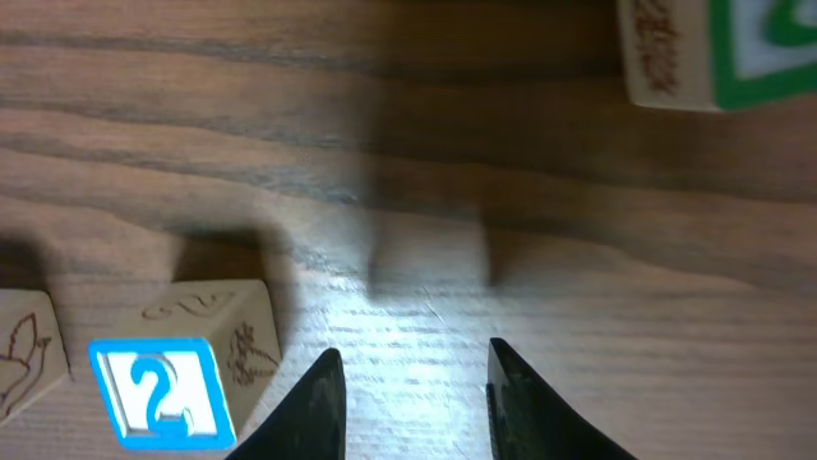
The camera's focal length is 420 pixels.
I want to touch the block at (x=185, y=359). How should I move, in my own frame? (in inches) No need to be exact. Left by 2 inches / up by 0 inches / back by 0 inches.
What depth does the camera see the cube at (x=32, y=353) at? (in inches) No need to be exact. ~5 inches.
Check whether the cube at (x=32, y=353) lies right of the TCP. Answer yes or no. No.
